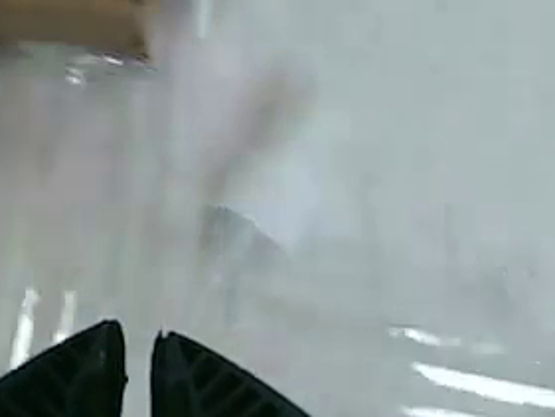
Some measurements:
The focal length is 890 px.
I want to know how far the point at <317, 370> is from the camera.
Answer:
approx. 230 millimeters
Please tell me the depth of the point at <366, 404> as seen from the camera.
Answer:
approx. 231 millimeters
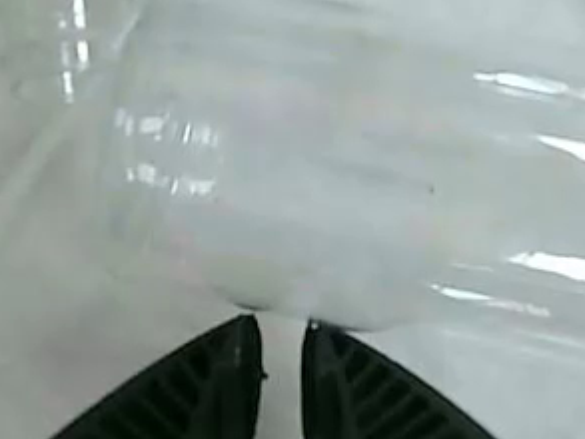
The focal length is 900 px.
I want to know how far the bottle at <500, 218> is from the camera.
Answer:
approx. 136 millimeters
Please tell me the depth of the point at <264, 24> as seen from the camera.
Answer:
approx. 140 millimeters
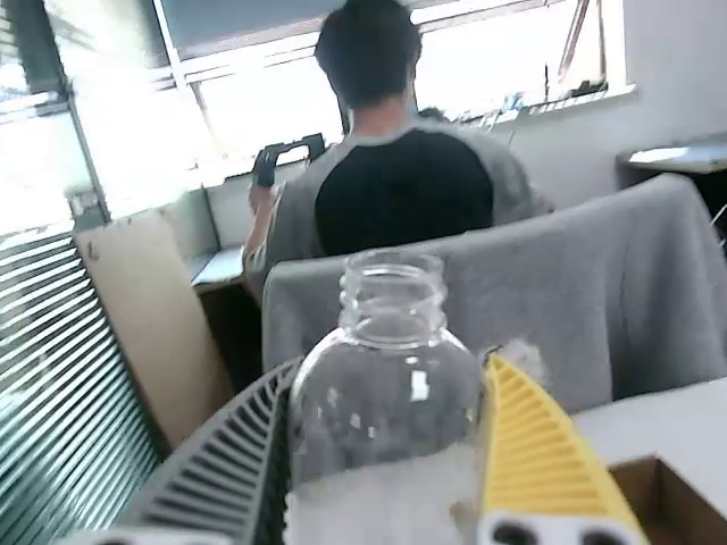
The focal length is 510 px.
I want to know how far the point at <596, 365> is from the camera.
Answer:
approx. 532 millimeters
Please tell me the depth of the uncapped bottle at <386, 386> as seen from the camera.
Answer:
approx. 95 millimeters
